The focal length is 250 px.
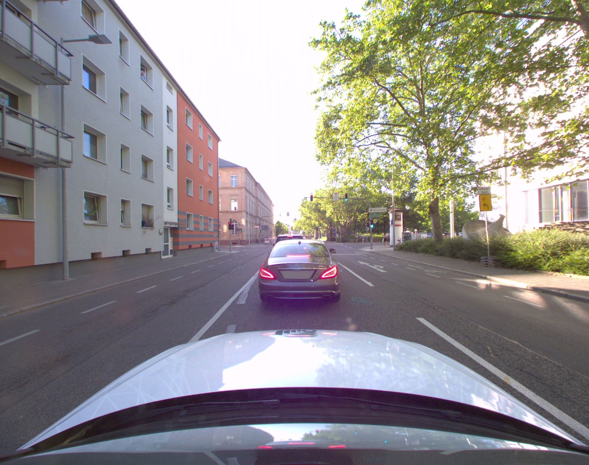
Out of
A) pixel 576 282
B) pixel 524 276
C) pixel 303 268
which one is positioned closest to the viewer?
pixel 303 268

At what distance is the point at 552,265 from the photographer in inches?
343

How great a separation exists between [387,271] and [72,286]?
1150 cm

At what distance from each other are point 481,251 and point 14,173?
1798 centimetres

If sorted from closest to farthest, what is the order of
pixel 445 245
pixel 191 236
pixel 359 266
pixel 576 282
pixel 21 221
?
pixel 576 282
pixel 21 221
pixel 359 266
pixel 445 245
pixel 191 236

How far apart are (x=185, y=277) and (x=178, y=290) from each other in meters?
2.47

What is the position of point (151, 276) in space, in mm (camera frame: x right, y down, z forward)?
(-6057, 1841, 10640)

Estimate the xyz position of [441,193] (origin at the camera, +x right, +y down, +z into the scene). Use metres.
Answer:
(10.42, -2.71, 18.04)

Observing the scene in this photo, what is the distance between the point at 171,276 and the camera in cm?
1055

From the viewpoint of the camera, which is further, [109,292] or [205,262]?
[205,262]

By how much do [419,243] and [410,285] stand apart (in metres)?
12.6

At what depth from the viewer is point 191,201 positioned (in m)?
20.7

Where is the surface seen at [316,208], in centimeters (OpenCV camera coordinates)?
(556, -615, 6589)

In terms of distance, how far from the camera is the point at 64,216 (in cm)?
905

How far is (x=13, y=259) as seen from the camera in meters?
7.54

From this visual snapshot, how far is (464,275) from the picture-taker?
387 inches

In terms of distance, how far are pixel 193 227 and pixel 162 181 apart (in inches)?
218

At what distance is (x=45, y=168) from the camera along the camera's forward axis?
832 centimetres

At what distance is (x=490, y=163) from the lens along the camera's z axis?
15.8 meters

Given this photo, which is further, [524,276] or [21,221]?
[524,276]

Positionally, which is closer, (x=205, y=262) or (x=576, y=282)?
(x=576, y=282)

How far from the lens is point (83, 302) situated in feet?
20.7

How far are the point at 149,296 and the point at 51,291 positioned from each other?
3.23 m
